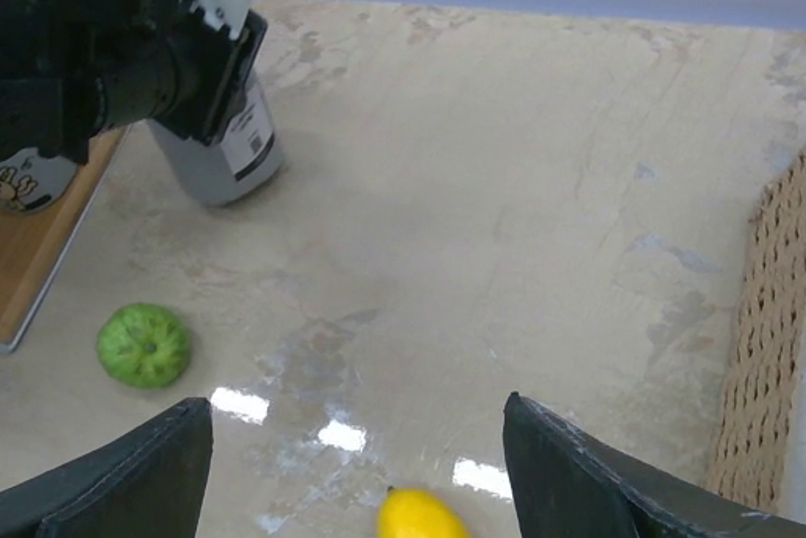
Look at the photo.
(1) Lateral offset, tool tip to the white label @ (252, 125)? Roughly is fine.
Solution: left: 9 cm
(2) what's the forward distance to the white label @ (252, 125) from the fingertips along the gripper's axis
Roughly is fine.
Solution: roughly 40 cm
